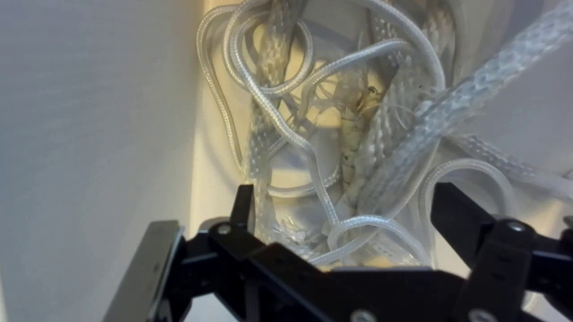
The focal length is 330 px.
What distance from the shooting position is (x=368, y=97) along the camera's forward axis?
8.61 inches

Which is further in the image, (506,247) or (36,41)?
(36,41)

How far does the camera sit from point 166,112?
224 mm

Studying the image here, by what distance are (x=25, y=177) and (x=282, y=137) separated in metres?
0.145

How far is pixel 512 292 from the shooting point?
7.8cm

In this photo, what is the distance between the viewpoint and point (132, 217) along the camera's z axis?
214mm

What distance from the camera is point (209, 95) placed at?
0.253 metres

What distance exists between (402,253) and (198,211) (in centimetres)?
16.9

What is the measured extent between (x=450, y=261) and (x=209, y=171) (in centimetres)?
20.0

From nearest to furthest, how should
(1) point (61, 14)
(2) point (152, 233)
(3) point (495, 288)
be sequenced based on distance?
(3) point (495, 288) → (2) point (152, 233) → (1) point (61, 14)

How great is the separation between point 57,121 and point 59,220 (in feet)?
0.160

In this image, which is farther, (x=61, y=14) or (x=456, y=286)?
(x=61, y=14)

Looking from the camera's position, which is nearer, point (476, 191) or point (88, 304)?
point (88, 304)

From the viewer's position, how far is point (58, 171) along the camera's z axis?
15.2 cm

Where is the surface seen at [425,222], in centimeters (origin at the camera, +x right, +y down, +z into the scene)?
(9.9, 4.4, 23.5)

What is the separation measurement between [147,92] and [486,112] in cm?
21.5

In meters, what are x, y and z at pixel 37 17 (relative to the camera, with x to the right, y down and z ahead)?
(-0.096, -0.055, 0.126)

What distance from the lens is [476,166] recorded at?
21.8cm

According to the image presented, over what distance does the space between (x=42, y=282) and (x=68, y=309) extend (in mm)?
29

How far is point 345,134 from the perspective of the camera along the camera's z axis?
0.750 feet

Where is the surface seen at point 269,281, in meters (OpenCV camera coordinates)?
(-0.005, 0.032, 0.088)

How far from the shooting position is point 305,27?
215 millimetres

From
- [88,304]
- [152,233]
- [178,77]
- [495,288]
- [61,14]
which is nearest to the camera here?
[495,288]
